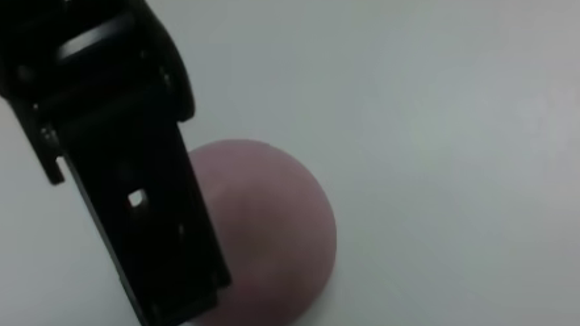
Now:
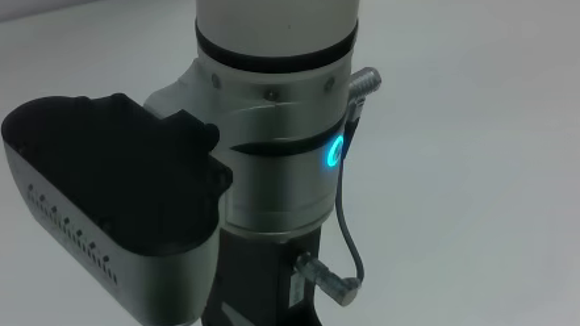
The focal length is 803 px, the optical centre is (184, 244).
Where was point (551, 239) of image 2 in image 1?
out of view
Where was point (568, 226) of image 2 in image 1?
out of view
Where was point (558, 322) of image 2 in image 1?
out of view
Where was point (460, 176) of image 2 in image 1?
out of view
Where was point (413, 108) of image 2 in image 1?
out of view
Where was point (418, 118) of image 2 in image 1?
out of view
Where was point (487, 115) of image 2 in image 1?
out of view
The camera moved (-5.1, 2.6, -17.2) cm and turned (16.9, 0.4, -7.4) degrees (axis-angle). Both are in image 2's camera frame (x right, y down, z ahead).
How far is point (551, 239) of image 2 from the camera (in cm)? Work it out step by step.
Match in image 1: out of view, so can't triangulate
Depth: about 53.0 cm
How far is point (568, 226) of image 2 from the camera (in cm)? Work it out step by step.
Match in image 1: out of view, so can't triangulate
Depth: about 53.2 cm
